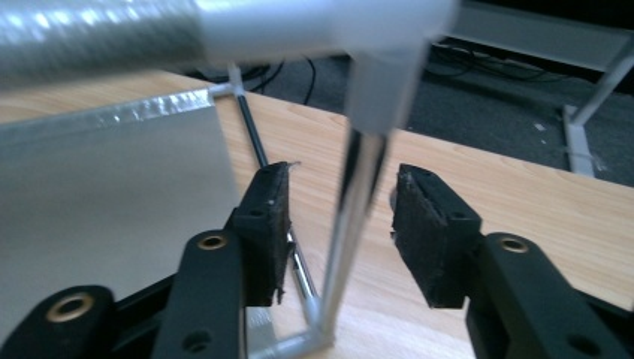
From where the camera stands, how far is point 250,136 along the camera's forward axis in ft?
0.97

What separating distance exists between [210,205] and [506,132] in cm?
136.8

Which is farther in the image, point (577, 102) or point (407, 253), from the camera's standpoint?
point (577, 102)

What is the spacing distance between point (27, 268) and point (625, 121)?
1931 millimetres

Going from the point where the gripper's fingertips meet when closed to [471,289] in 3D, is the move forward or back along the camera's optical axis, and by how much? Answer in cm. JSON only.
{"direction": "back", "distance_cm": 3.7}

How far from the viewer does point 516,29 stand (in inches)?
48.05

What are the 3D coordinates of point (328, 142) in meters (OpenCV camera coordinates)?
(0.011, -0.034, 0.304)

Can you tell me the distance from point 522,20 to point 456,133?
1.539 ft

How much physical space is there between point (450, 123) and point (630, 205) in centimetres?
113.7

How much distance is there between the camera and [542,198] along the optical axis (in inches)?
10.57

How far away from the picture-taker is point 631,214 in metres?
0.26

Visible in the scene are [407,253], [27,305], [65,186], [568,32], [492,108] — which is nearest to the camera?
[407,253]

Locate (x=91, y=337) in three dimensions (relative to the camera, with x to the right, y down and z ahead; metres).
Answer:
(-0.035, 0.024, 0.050)

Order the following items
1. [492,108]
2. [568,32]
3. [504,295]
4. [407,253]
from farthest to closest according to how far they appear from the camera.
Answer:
[492,108] → [568,32] → [407,253] → [504,295]

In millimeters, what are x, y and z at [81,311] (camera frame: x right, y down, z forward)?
(-39, 22, 54)

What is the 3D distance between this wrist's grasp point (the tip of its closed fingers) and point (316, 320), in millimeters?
108

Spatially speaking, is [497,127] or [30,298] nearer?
[30,298]

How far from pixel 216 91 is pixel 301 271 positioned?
0.715ft

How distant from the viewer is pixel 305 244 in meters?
0.23

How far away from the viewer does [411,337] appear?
7.62 inches

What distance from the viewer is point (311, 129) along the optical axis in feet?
1.03

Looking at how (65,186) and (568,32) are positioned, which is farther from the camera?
(568,32)

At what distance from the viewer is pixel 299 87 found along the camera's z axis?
137.7 cm

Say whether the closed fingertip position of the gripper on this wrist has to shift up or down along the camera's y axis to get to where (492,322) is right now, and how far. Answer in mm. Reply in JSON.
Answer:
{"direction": "down", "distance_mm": 24}

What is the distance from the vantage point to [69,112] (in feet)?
1.02

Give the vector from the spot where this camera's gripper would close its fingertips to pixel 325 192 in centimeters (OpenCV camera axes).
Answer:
(-0.2, 0.4, 15.2)

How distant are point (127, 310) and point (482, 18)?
4.930ft
